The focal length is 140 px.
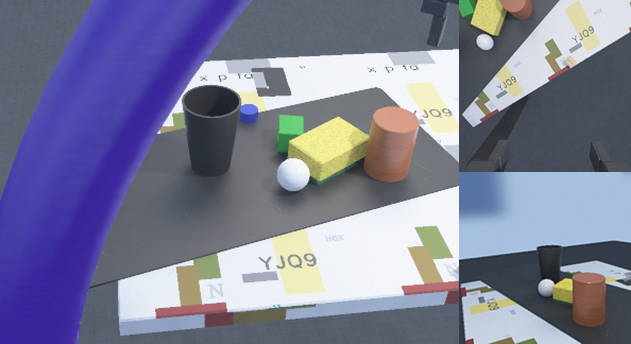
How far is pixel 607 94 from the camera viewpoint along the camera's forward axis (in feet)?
3.92

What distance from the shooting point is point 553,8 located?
390mm

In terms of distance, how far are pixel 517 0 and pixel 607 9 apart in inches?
9.73

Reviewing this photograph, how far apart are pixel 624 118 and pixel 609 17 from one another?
1142mm

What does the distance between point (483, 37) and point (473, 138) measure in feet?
4.37

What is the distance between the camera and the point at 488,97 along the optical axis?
0.48 meters

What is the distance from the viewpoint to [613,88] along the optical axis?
3.863 ft

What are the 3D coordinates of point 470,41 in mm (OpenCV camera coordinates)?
(-221, -134, 430)

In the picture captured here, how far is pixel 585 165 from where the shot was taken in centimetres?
141.8

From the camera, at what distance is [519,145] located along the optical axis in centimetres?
140.5

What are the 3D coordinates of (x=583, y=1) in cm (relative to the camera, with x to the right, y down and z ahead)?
(10.9, -23.7, 37.8)

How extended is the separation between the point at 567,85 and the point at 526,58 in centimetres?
81.6

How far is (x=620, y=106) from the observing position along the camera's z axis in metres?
1.22

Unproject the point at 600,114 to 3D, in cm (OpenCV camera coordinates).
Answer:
(52.3, 26.6, 125.2)

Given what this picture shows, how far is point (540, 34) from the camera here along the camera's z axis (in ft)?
1.35

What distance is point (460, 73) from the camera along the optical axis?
18.09 inches
